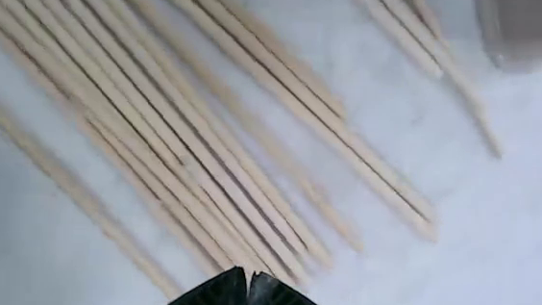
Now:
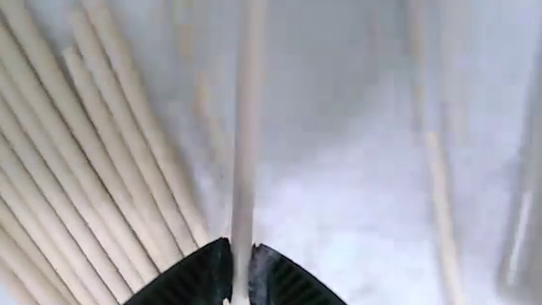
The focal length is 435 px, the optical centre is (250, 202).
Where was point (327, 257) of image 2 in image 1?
[346, 52]
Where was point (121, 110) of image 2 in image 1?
out of view
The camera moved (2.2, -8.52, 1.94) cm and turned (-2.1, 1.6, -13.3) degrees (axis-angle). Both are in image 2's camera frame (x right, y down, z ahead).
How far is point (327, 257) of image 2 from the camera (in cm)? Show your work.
Match in image 1: (346, 52)
Lens distortion: small
Corrected for the turn = (346, 52) rotated by (2.1, -1.6, 13.3) degrees = (368, 60)
Disparity in y = 60 − 257 = -197 px
Pixels from centre = 60 − 202 = -142 px
Depth = (focal length × move down − pixels from centre × move ahead) / disparity = (435 × (-8.52) − (-142) × 1.94) / (-197) = (-3706.2 − (-275.48)) / (-197) = -3430.72 / (-197) = 17.4 cm
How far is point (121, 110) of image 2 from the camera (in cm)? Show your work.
Match in image 1: out of view, so can't triangulate
Estimated depth ≈ 14.2 cm
